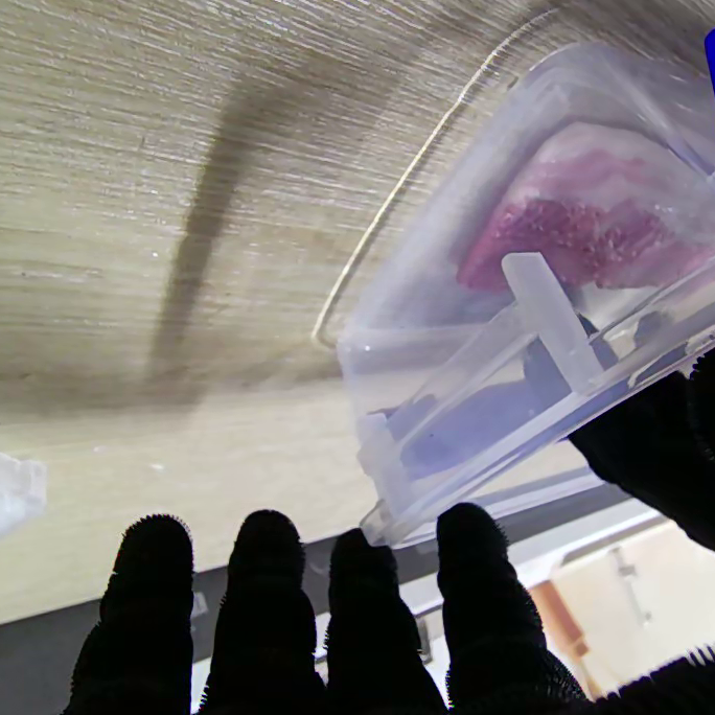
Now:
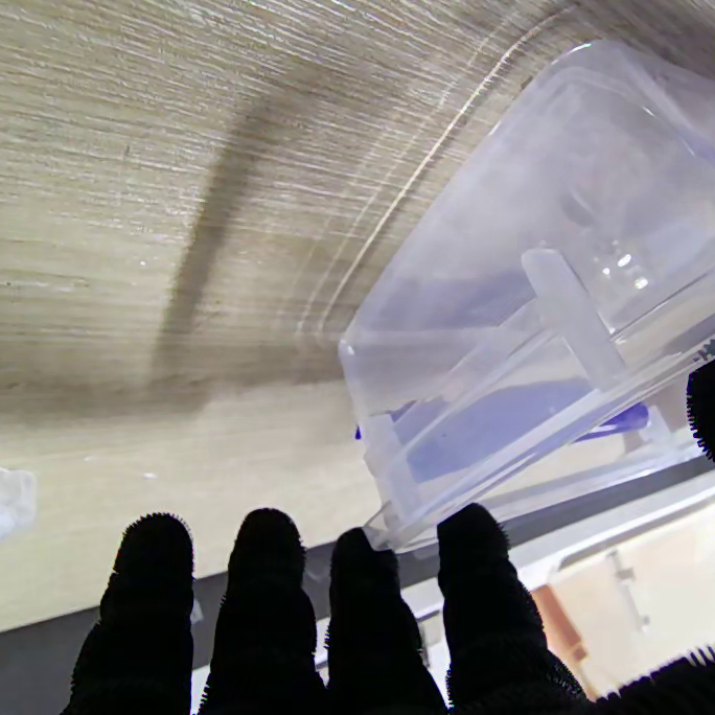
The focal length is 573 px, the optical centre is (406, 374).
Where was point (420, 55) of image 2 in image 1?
[432, 49]
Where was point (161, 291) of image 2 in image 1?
[171, 282]
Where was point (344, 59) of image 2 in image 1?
[356, 52]
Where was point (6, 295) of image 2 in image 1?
[21, 285]
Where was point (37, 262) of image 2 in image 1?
[51, 253]
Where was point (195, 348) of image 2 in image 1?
[204, 340]
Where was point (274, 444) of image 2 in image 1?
[280, 437]
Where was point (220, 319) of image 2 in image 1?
[229, 311]
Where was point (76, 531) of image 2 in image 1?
[84, 522]
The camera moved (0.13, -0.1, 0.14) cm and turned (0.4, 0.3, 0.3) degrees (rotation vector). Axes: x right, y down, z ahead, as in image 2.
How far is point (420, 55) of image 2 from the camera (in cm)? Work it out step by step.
Match in image 1: (432, 49)
Lens distortion: small
Without the rotation = (432, 49) rotated by (-0.4, -0.3, -0.3) degrees = (427, 54)
Disparity in x = 427 − 420 = 7 px, too small to triangulate
Estimated depth ≈ 10.4 cm
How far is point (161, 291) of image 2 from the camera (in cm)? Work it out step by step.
Match in image 1: (171, 282)
Lens distortion: small
Without the rotation = (171, 282) rotated by (-0.4, -0.3, -0.3) degrees = (167, 287)
Disparity in x = 167 − 161 = 6 px, too small to triangulate
Estimated depth ≈ 13.5 cm
